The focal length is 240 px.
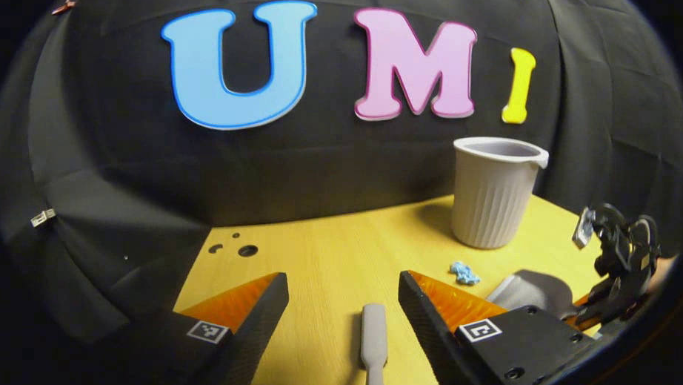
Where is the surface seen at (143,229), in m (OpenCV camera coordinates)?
(-0.553, 0.138, 0.485)

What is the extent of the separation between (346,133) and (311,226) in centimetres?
29.8

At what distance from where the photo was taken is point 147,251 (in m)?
0.504

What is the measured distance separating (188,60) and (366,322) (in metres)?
0.625

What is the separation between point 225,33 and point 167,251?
26.33 inches

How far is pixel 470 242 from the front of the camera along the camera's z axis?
50.0 cm

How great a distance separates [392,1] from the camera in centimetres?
36.5

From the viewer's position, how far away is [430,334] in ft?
0.293

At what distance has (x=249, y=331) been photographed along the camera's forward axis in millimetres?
83

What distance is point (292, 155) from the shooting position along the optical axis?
1.723 feet

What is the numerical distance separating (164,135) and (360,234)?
54.8cm

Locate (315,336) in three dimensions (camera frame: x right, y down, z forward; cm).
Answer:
(-4.0, 26.5, 31.5)

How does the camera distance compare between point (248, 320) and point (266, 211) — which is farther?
point (266, 211)

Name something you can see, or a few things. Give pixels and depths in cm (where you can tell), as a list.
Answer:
- small clip [44, 217]
- black cloth wall [327, 164]: 55.9 cm
- light wood-grain desktop [327, 253]: 52.9 cm

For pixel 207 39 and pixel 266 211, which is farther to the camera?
pixel 266 211

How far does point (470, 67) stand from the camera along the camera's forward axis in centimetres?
48.8

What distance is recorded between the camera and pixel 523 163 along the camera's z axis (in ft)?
1.189
